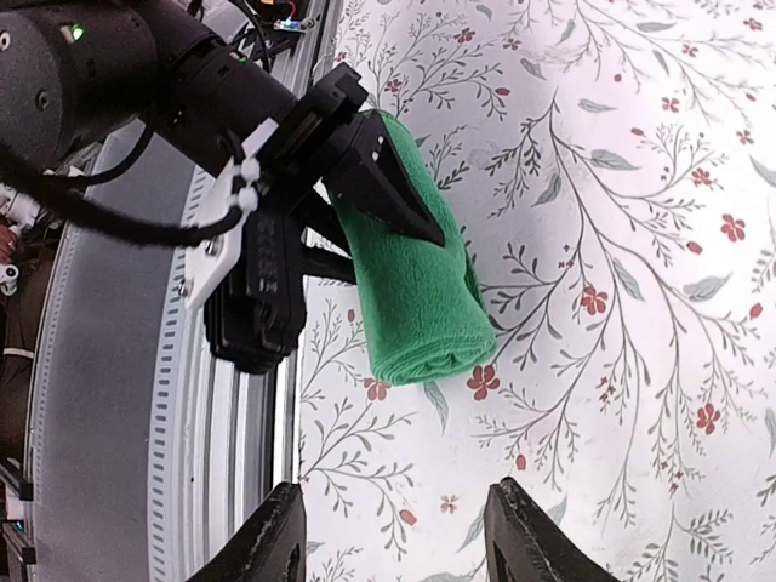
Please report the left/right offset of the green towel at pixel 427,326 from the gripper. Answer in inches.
0.6 inches to the right
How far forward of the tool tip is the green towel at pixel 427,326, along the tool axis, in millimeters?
86 millimeters
